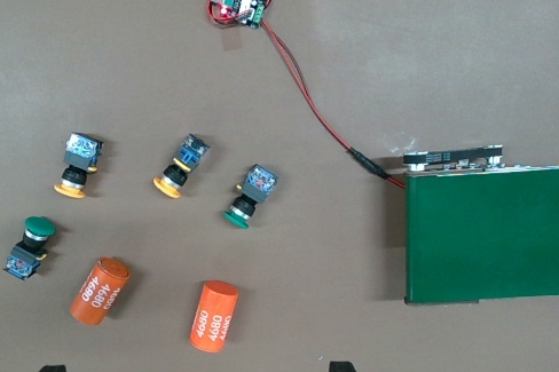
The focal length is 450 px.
Q: 9.5 centimeters of clearance, enough for the orange cylinder near (x=107, y=278)? Yes or no?
A: yes
Q: Okay, and how long is the orange cylinder near (x=107, y=278) in cm? Number only.
A: 9.1
